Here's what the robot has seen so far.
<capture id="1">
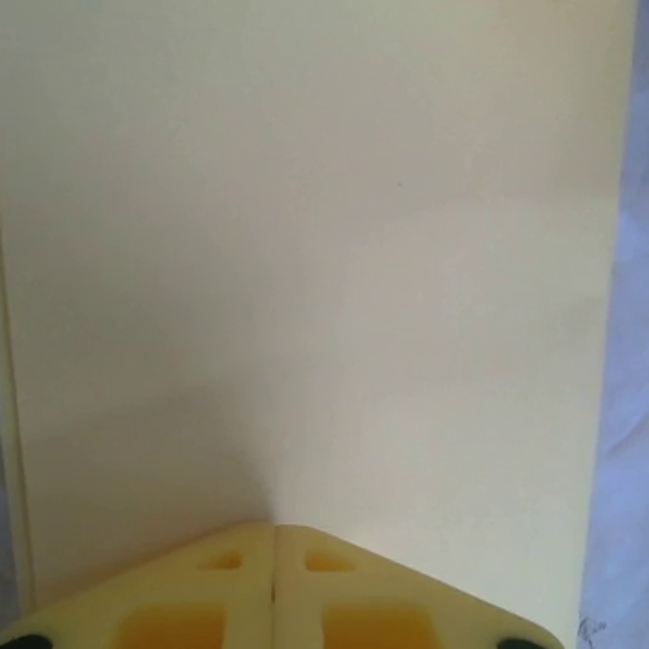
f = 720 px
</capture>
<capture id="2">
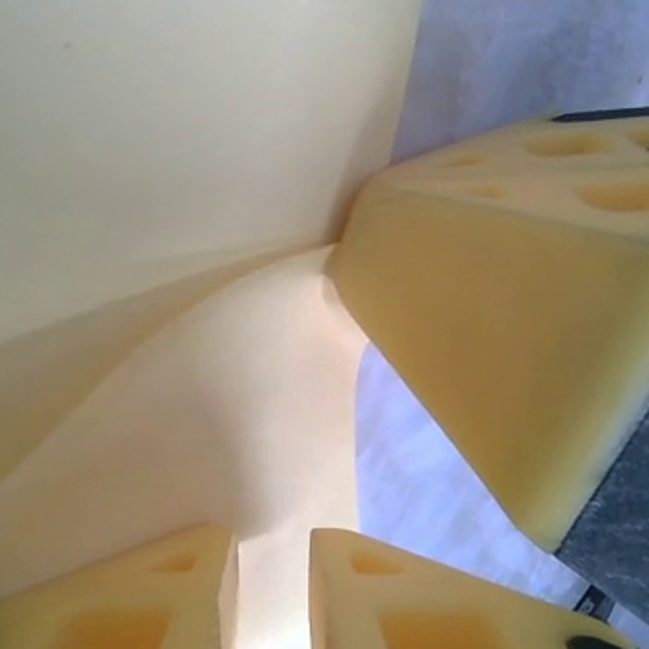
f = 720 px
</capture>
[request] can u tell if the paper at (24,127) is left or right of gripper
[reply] left
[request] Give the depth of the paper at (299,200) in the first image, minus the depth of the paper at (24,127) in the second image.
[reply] 2.8 cm
